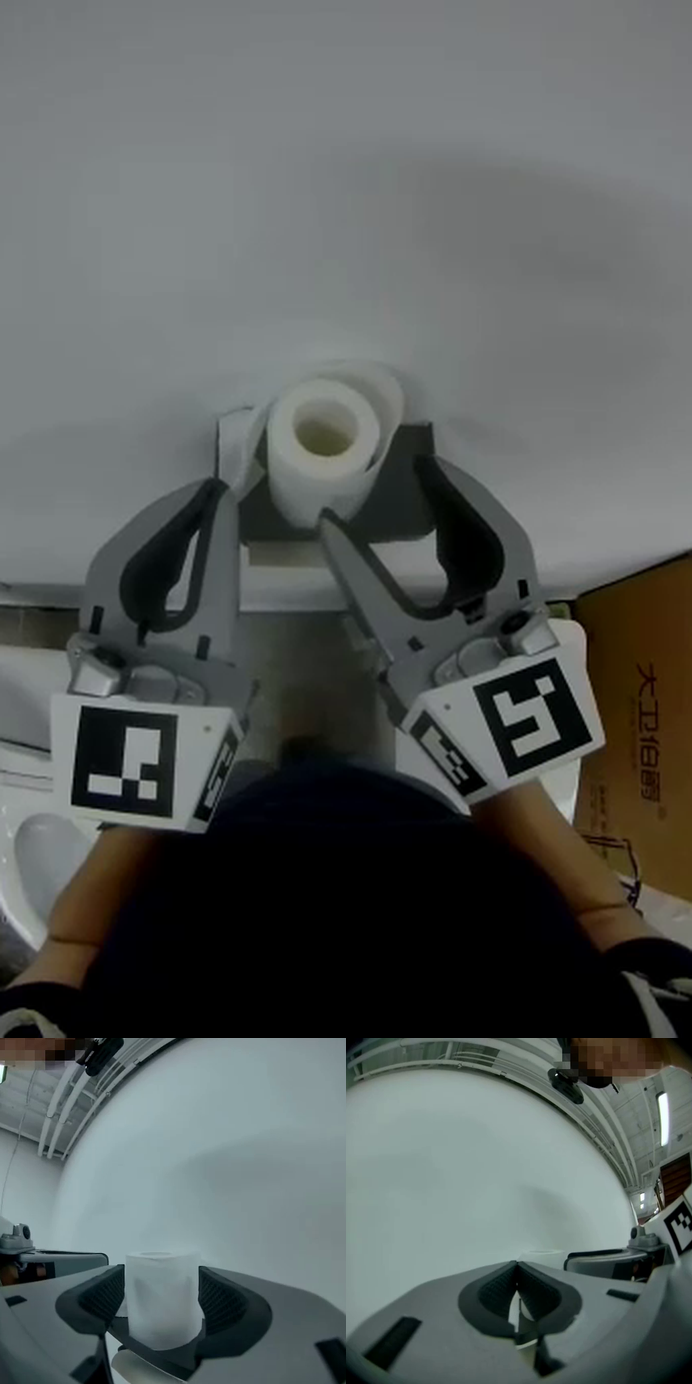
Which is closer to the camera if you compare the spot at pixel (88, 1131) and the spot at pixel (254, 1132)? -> the spot at pixel (254, 1132)
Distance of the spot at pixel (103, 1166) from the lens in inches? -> around 17.1 inches
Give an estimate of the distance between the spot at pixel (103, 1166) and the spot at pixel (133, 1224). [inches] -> around 13.1 inches
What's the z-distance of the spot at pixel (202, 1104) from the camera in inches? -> around 8.9 inches
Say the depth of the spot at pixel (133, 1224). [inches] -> around 10.5 inches
